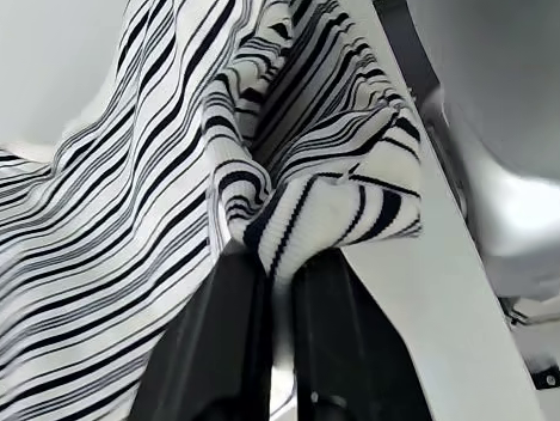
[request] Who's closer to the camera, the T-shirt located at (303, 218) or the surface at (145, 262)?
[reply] The T-shirt located at (303, 218)
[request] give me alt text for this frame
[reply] Black gripper jaws holding a fold of striped black-and-white cloth.
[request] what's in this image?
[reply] A dark two-fingered gripper is pinching a bunched-up part of a white knit fabric with black stripes, which is spread over a pale surface.
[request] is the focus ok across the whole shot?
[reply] No, the gripped fabric is fairly clear but the gripper fingers and the background at right look blurry.
